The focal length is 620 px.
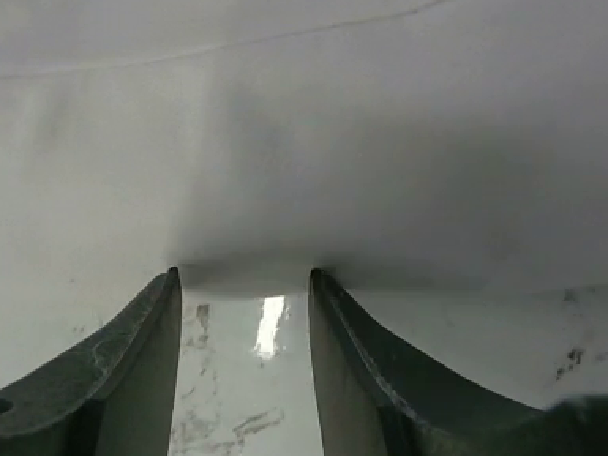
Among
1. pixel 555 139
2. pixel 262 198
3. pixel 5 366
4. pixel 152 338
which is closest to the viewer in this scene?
pixel 152 338

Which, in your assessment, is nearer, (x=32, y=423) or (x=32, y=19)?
(x=32, y=423)

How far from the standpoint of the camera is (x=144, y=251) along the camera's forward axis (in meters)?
0.175

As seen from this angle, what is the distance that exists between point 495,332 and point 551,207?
0.101 ft

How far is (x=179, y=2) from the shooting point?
6.01 inches

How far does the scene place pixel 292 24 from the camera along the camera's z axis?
142mm

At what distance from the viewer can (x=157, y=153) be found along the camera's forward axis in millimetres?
162

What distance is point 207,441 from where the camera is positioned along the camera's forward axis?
0.185 meters

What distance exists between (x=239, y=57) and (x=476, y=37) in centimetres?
5.5

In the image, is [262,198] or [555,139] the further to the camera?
[262,198]

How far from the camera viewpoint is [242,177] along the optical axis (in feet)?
0.504

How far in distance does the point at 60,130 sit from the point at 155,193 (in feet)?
0.113

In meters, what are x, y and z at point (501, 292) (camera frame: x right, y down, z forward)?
(0.043, 0.014, 0.141)

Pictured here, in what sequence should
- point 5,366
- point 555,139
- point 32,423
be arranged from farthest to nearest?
1. point 5,366
2. point 555,139
3. point 32,423

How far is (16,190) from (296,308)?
3.62 inches

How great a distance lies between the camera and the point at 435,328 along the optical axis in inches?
5.84

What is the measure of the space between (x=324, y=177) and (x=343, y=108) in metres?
0.017

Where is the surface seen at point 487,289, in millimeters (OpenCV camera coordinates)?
(40, 14, 142)

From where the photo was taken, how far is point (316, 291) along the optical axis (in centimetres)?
13.4

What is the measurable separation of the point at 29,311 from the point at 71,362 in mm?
127

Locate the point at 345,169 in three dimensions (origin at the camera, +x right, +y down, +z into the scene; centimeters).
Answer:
(0.9, -1.4, 14.5)

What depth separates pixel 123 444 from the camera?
8.1 centimetres

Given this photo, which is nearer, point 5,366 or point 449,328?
point 449,328
